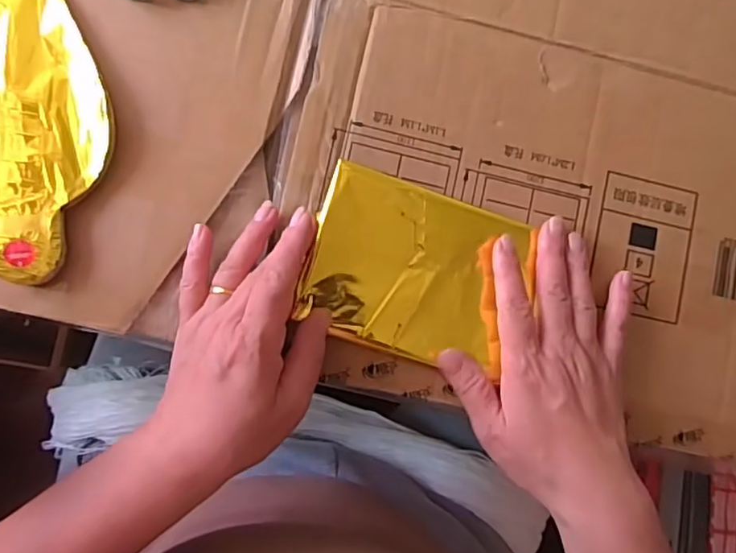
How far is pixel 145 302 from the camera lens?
352 millimetres

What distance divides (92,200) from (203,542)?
226 mm

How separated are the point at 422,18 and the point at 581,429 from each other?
274 mm

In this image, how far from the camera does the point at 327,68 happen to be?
1.231ft

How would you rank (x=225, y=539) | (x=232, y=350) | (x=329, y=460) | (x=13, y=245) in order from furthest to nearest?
1. (x=329, y=460)
2. (x=225, y=539)
3. (x=13, y=245)
4. (x=232, y=350)

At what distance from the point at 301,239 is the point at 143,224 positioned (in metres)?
0.104

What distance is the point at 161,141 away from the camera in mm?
359

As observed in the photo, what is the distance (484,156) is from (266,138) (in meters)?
0.140

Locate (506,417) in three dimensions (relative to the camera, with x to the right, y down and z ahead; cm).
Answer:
(7.9, 8.0, 33.5)

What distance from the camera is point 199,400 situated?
308 millimetres

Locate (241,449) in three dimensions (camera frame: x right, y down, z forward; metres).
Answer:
(-0.065, 0.089, 0.308)

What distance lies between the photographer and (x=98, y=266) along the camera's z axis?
1.149 feet

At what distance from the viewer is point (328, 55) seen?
0.376 meters

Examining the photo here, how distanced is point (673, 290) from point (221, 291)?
0.289 metres

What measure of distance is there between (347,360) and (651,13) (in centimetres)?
31.4

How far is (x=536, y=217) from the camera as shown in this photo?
0.381 meters

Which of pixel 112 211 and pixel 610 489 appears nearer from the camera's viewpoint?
pixel 610 489

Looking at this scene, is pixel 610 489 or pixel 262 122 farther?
pixel 262 122

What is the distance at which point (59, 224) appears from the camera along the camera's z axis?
1.116 ft

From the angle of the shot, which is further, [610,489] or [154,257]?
[154,257]

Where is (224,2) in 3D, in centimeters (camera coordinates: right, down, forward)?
(-9.0, -17.2, 37.2)

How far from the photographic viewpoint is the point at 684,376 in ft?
1.257

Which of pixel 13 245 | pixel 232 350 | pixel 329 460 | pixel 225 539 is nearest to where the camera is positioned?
pixel 232 350
